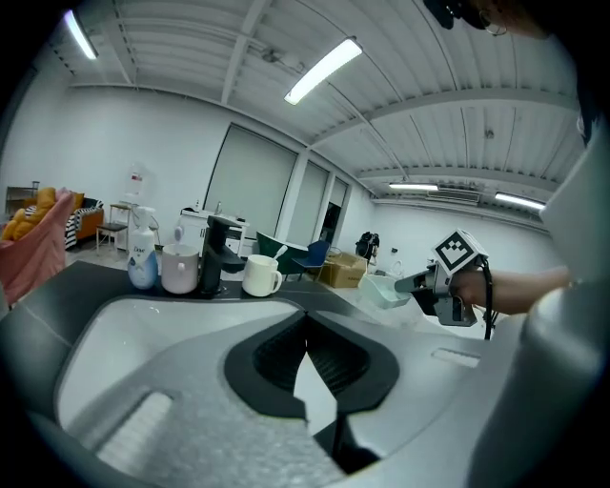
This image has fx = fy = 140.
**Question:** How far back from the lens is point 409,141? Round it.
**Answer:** about 190 centimeters

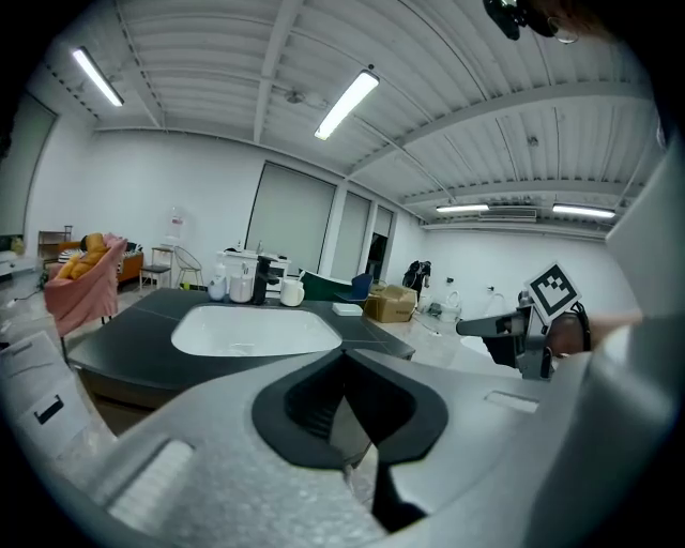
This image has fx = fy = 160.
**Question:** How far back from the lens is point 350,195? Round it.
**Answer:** about 363 centimeters

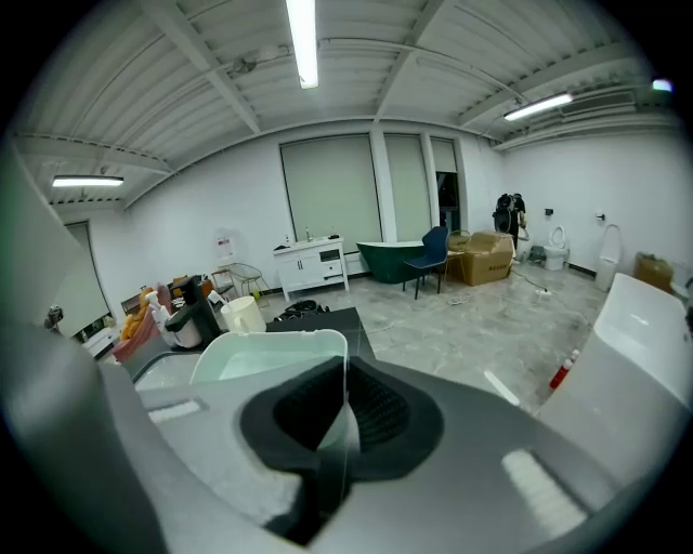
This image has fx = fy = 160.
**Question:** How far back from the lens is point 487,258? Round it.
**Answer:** about 176 centimeters

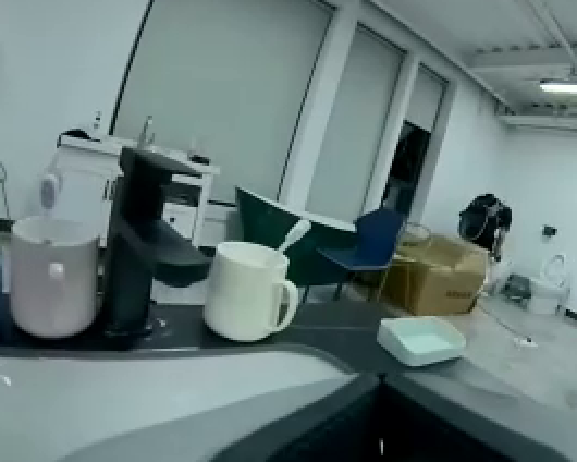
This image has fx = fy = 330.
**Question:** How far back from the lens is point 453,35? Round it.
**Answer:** about 309 centimeters

